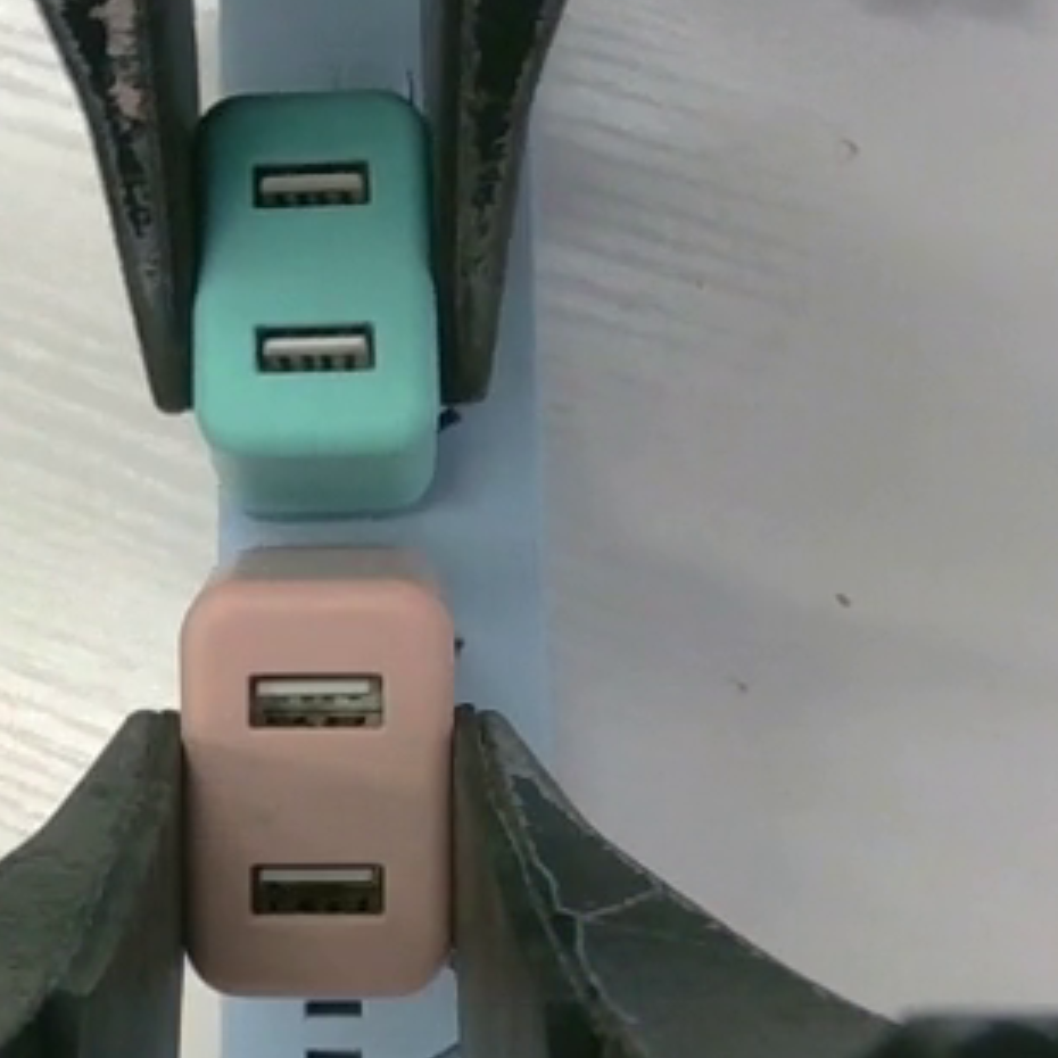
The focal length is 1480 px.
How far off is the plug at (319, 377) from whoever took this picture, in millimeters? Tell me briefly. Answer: The depth of the plug at (319, 377) is 154 mm.
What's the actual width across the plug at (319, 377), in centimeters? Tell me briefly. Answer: The real width of the plug at (319, 377) is roughly 2.5 cm.
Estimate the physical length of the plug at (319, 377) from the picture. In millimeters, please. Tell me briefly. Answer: The estimate for the length of the plug at (319, 377) is 45 mm.
